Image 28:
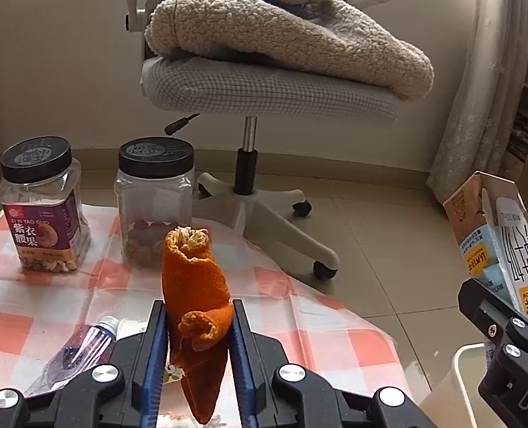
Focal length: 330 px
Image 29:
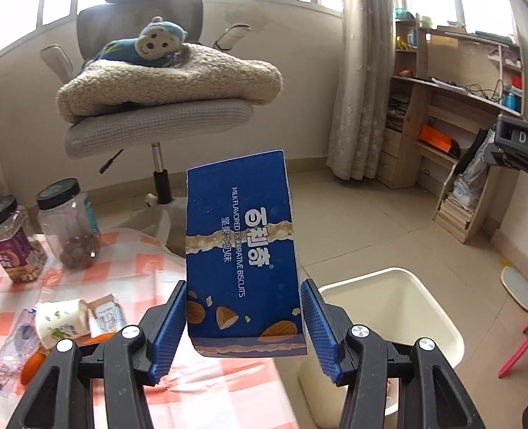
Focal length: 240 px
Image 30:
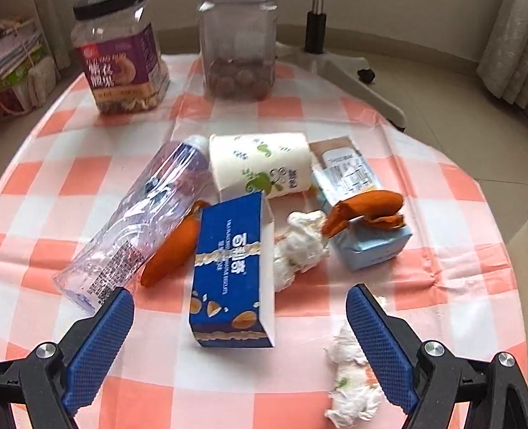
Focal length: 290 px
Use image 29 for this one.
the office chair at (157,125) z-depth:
41 centimetres
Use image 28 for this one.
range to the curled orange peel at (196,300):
10 centimetres
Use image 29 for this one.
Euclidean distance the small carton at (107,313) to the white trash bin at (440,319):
52 centimetres
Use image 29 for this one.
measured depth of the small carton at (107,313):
25 centimetres
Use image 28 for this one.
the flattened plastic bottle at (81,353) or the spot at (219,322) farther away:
the flattened plastic bottle at (81,353)
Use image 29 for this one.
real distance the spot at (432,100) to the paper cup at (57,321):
188 centimetres
